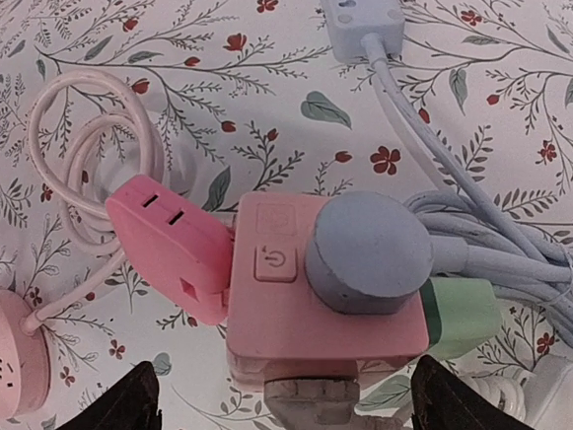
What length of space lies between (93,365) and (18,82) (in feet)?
0.912

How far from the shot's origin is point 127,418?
0.071 m

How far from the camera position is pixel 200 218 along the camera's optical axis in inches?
4.36

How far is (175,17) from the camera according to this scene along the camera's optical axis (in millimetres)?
220

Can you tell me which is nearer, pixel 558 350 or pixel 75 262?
pixel 558 350

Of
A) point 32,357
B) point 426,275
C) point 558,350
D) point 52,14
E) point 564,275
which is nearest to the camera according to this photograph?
point 426,275

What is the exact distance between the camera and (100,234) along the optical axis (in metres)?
0.194

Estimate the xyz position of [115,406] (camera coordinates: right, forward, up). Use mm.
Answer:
(-42, 66, -48)

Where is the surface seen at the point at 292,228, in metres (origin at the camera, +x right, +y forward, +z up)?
(0.002, 0.108, -0.004)

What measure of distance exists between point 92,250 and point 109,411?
14.5 cm

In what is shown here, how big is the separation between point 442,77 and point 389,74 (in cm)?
4.6

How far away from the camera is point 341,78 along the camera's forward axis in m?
0.188

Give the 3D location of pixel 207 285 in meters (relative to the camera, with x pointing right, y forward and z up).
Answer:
(-0.028, 0.114, -0.025)

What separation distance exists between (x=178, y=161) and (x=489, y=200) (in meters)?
0.173

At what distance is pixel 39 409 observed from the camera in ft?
0.584

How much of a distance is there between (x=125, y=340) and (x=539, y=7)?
383mm

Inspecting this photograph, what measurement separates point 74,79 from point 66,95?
138mm

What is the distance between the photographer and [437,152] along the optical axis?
153 millimetres

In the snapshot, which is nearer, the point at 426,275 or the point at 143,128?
the point at 426,275

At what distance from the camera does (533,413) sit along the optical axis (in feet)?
0.441

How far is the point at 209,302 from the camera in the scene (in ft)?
0.413

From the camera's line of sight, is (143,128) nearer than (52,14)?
Yes

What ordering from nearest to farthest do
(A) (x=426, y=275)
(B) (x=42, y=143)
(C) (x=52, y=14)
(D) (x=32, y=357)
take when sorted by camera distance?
(A) (x=426, y=275)
(D) (x=32, y=357)
(B) (x=42, y=143)
(C) (x=52, y=14)
